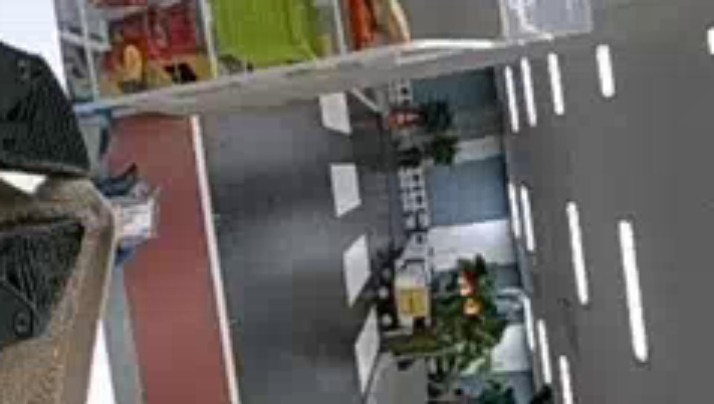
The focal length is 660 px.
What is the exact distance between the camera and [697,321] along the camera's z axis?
471.9 cm

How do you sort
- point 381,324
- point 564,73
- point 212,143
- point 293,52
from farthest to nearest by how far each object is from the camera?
point 381,324 → point 564,73 → point 212,143 → point 293,52

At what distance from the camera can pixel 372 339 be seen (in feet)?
25.162

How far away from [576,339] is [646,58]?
202.55 inches

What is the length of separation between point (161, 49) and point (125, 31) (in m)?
0.103

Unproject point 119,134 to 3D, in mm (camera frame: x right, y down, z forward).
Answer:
(-846, -241, 2252)

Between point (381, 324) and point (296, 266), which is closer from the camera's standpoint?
point (296, 266)

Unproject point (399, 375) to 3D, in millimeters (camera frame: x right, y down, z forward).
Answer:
(535, 2281, 8687)

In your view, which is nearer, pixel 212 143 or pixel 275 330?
pixel 212 143

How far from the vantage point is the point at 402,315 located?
855.8 cm

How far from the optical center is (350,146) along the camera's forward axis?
26.933ft

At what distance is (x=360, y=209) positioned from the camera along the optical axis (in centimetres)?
822.6

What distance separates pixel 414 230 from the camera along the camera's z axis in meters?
11.416

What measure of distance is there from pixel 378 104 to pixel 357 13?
32.535ft

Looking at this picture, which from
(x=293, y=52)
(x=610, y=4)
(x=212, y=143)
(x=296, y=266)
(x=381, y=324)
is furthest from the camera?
(x=381, y=324)

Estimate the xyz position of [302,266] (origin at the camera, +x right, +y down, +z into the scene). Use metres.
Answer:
(-0.410, 0.477, 4.819)

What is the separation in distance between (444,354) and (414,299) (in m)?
0.820

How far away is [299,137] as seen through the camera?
5.287 metres

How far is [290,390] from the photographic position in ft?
13.078

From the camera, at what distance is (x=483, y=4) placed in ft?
6.405

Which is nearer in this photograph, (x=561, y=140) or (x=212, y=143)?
(x=212, y=143)

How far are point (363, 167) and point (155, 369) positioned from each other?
676.0 cm

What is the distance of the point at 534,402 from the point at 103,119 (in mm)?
5872
